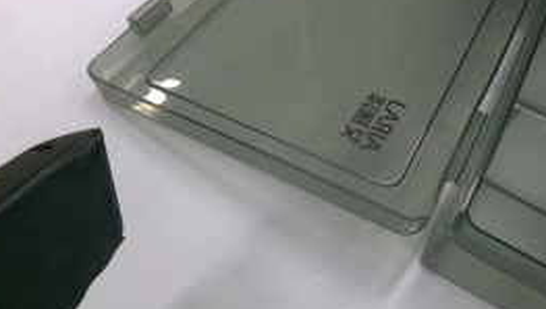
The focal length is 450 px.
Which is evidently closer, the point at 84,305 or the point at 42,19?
the point at 84,305

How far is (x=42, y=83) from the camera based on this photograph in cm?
18.6

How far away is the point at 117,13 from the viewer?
0.684ft

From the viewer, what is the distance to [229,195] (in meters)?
0.164

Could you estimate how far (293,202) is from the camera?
16.4 centimetres

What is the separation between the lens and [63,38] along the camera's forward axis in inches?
7.83

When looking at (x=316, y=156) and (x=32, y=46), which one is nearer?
(x=316, y=156)

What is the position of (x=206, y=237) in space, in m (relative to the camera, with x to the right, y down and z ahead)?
(-0.022, 0.029, 0.155)

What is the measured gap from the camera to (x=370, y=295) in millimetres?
146

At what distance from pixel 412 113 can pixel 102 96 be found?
4.90 inches

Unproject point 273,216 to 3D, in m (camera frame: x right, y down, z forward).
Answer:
(0.000, 0.022, 0.161)

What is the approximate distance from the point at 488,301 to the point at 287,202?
0.257 feet

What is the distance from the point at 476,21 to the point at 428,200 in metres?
0.108

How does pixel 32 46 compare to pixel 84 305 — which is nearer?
pixel 84 305

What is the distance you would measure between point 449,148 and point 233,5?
0.117 meters

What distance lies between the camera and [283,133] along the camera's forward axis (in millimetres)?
178

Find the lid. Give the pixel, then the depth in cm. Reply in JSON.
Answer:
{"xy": [308, 63], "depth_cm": 19.9}

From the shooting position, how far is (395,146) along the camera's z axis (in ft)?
0.581
